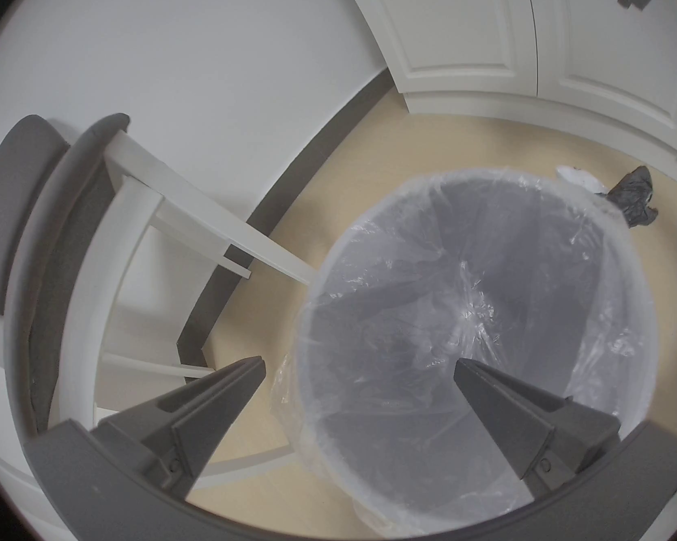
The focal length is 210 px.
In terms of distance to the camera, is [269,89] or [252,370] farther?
[269,89]

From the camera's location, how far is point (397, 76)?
446 millimetres

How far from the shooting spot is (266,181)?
23.24 inches

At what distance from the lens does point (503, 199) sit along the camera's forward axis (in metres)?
0.11

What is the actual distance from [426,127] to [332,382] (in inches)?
26.63

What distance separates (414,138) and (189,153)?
0.61 meters

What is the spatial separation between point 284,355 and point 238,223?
341 mm

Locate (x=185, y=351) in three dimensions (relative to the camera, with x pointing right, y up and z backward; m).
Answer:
(-0.493, -0.262, -0.572)

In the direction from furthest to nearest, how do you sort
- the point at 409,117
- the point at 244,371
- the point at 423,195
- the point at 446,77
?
the point at 409,117 → the point at 446,77 → the point at 423,195 → the point at 244,371

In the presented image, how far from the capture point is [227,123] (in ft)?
1.45

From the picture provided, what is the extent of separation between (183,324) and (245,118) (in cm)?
63.3

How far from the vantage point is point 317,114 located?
586 millimetres

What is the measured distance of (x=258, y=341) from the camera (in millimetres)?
514

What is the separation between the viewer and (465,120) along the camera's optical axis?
0.44 m

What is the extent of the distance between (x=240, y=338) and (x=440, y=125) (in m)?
0.84

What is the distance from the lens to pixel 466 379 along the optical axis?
79 mm

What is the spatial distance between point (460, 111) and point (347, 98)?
15.84 inches

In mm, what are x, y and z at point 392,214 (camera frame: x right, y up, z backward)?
(40, 42, -152)

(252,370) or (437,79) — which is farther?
(437,79)

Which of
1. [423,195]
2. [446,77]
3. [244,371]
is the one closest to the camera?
[244,371]

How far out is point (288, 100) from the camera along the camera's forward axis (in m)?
0.51

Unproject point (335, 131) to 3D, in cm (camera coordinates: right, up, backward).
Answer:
(-1.8, 49.1, -65.5)

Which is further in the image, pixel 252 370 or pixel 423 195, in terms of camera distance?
pixel 423 195
